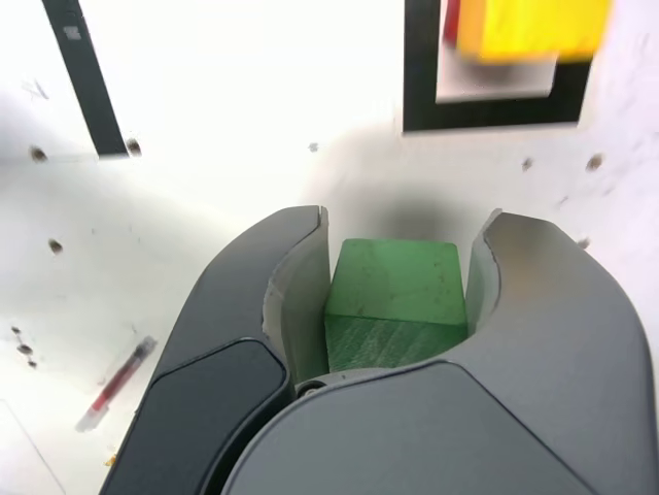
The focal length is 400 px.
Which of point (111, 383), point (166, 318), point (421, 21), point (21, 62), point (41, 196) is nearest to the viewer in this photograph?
point (421, 21)

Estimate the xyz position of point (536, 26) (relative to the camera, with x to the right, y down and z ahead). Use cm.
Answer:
(7.0, -7.4, 13.3)

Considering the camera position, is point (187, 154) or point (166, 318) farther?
point (166, 318)

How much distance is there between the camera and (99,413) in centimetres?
35.7

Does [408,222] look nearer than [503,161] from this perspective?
No

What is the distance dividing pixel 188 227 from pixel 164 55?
10.5 cm

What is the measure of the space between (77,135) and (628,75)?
1.033 ft

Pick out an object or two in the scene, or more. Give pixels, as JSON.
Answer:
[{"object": "green cube", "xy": [396, 299]}]

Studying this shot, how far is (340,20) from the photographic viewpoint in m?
0.207

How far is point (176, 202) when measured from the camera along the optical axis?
10.31 inches

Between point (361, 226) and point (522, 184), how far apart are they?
3.95 inches

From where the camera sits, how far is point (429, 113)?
0.226 meters

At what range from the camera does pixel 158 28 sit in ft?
0.702

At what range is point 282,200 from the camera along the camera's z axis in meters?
0.256

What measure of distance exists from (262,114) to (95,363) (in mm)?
259

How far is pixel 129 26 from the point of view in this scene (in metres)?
0.214

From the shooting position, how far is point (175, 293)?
0.297 meters

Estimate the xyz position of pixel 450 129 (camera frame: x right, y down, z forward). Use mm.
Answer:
(71, -68, 229)
